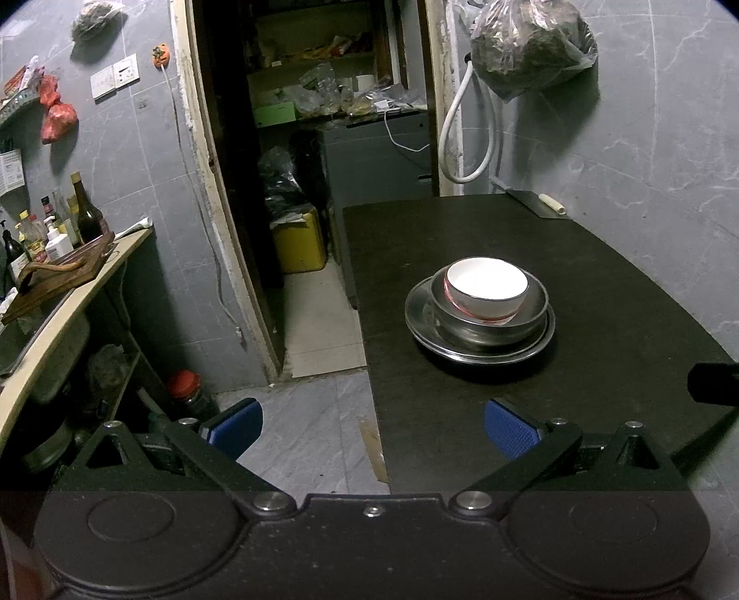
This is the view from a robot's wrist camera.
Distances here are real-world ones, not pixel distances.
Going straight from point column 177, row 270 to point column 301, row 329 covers 73.6 cm.
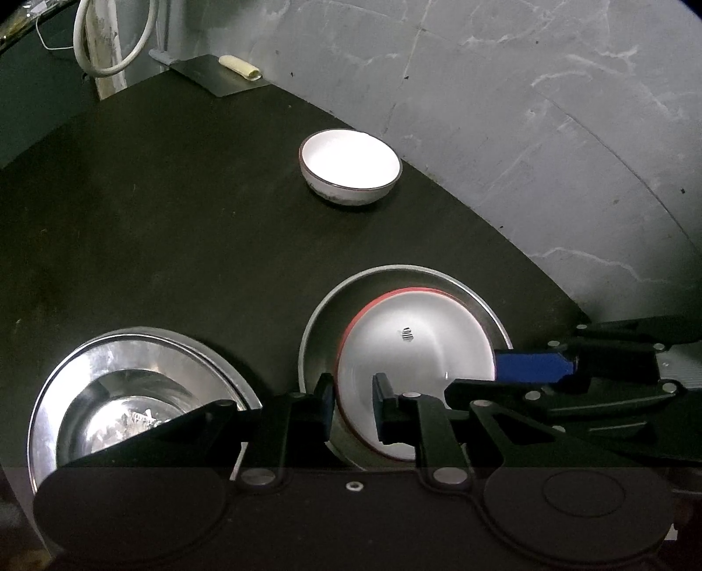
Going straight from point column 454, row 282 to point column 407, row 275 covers 2.9 cm.
